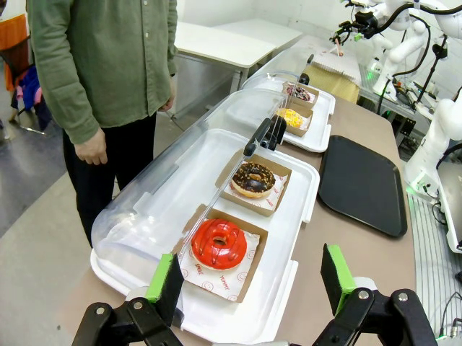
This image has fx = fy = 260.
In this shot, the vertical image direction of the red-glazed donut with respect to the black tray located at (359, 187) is down.
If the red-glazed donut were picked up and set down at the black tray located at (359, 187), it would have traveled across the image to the right.
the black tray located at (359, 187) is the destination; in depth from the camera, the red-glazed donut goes farther
